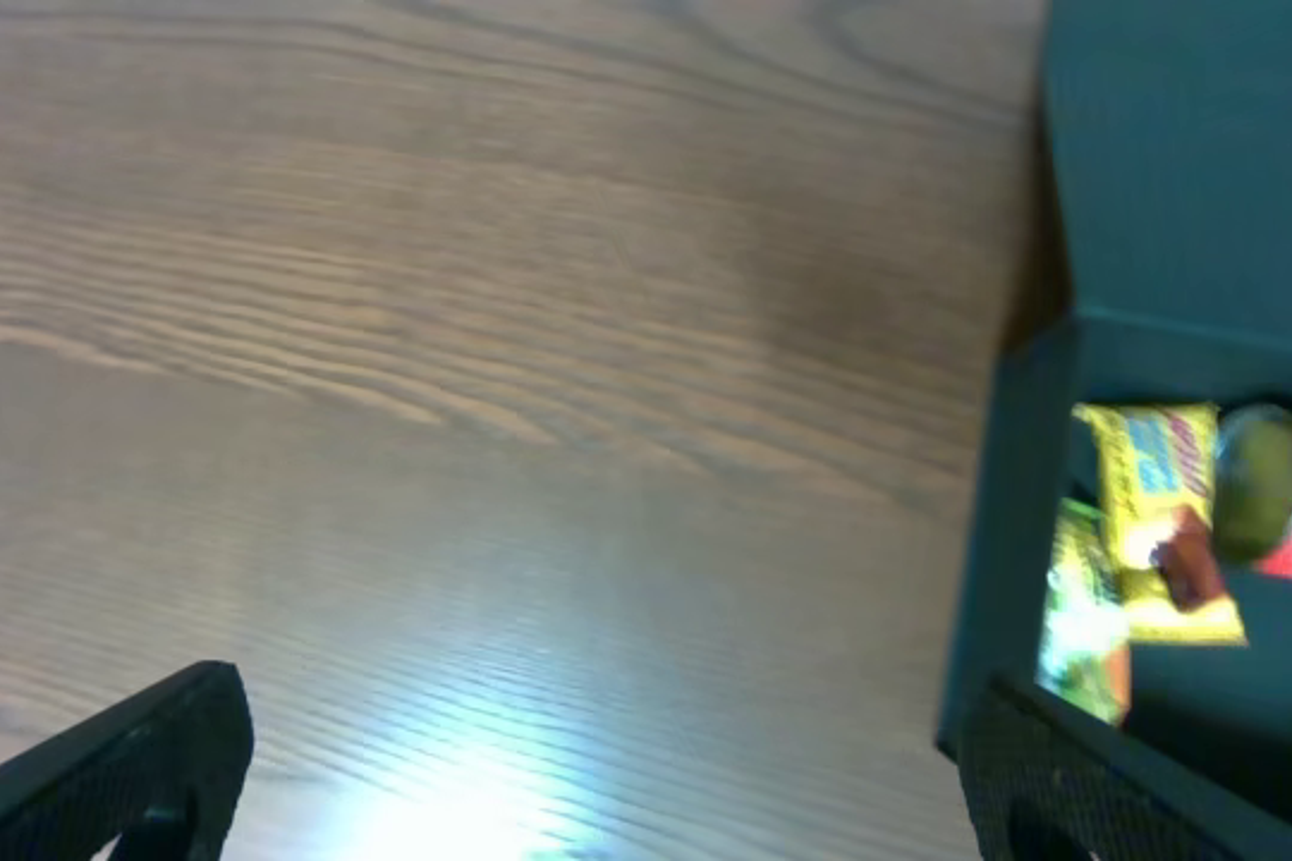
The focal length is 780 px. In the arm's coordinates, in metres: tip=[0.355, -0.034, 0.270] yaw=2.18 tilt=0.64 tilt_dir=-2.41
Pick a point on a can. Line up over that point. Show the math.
Can: at (1288, 455)
Going straight down, the gripper lands at: (647, 608)
Offset right in the image ≈ 0.249 m
Offset up in the image ≈ 0.064 m
Image right, in the arm's axes = (cos(yaw), sin(yaw)) = (cos(2.18), sin(2.18)) = (-0.572, 0.820)
Image up, in the arm's axes = (-sin(yaw), cos(yaw)) = (-0.820, -0.572)
Move = offset right * image right + offset up * image up = 0.249 * (-0.572, 0.820) + 0.064 * (-0.820, -0.572) = (-0.195, 0.168) m
New position = tip + move = (0.355, -0.034) + (-0.195, 0.168) = (0.160, 0.134) m
Length of the move = sqrt((-0.195)^2 + 0.168^2) = 0.257 m
Already lined up (within 0.02 m)? 0.257 >= 0.02, so no
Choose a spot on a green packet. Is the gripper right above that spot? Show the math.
Green packet: at (1085, 634)
Going straight down, the gripper lands at: (647, 608)
Offset right in the image ≈ 0.179 m
Offset up in the image ≈ -0.006 m
Image right, in the arm's axes = (cos(yaw), sin(yaw)) = (cos(2.18), sin(2.18)) = (-0.572, 0.820)
Image up, in the arm's axes = (-sin(yaw), cos(yaw)) = (-0.820, -0.572)
Move = offset right * image right + offset up * image up = 0.179 * (-0.572, 0.820) + (-0.006) * (-0.820, -0.572) = (-0.097, 0.150) m
New position = tip + move = (0.355, -0.034) + (-0.097, 0.150) = (0.258, 0.116) m
Length of the move = sqrt((-0.097)^2 + 0.150^2) = 0.179 m
Lined up (within 0.02 m)? 0.179 >= 0.02, so no
